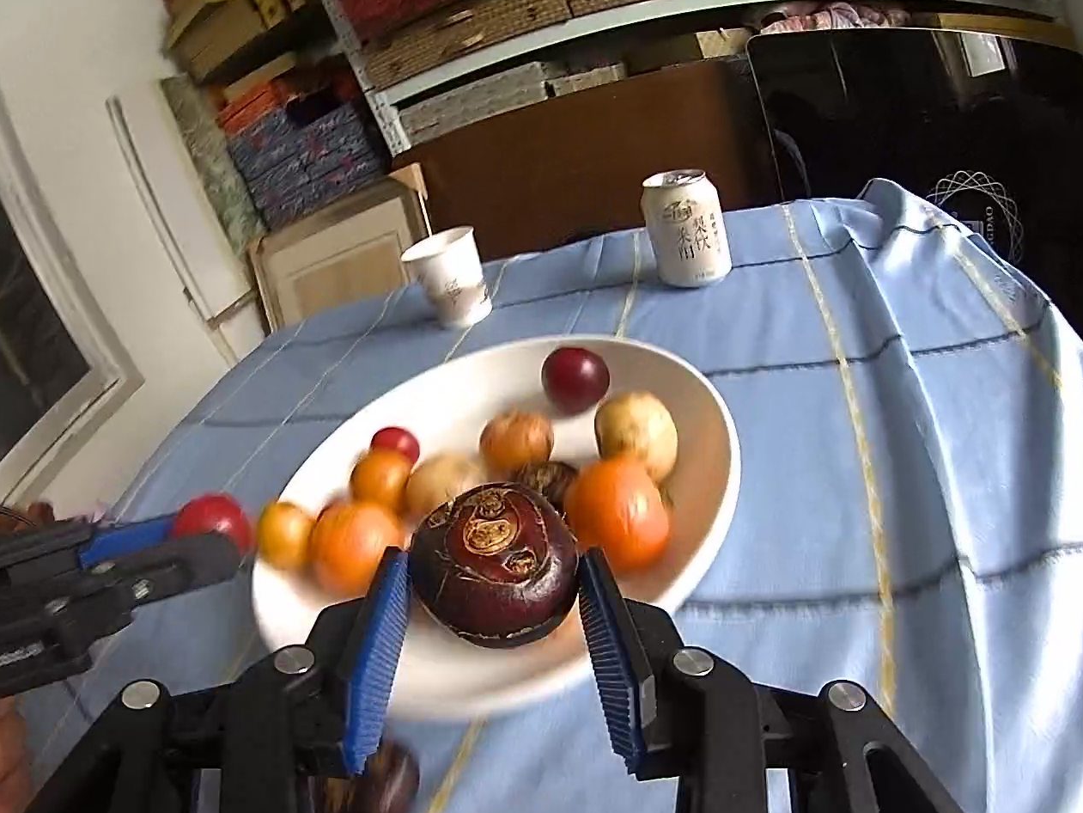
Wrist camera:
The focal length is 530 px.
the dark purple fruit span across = 3.9 cm
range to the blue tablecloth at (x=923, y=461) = 18.4 cm
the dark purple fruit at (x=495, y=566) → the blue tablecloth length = 21.0 cm
